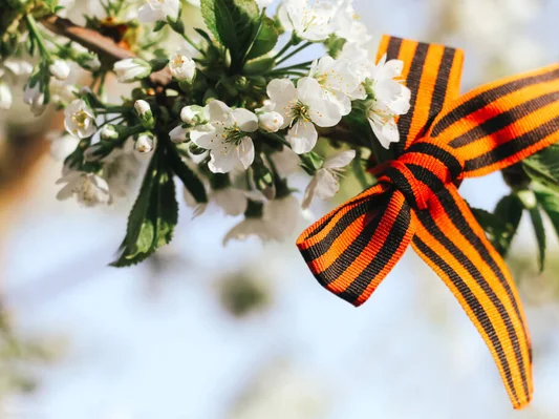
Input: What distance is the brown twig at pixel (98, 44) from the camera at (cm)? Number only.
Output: 34.3
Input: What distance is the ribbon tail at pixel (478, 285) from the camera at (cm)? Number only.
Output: 30.9
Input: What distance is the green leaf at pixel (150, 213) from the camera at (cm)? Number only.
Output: 32.1
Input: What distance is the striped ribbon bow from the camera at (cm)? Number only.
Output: 30.4
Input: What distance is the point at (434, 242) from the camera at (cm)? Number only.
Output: 30.9
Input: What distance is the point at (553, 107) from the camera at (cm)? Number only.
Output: 32.2
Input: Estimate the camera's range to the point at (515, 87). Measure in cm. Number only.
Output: 32.3
